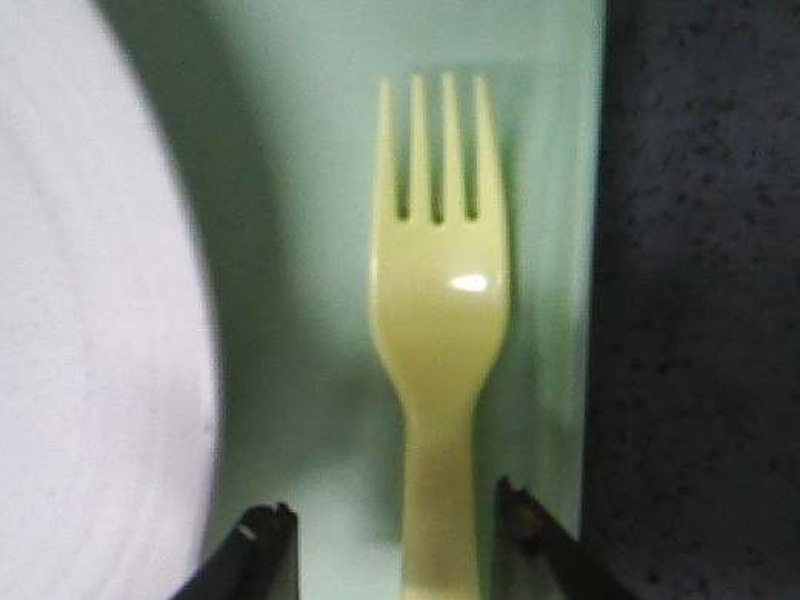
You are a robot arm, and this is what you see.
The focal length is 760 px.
Work out how far the gripper fingertips are from the pale yellow fork.
Answer:
around 4.7 cm
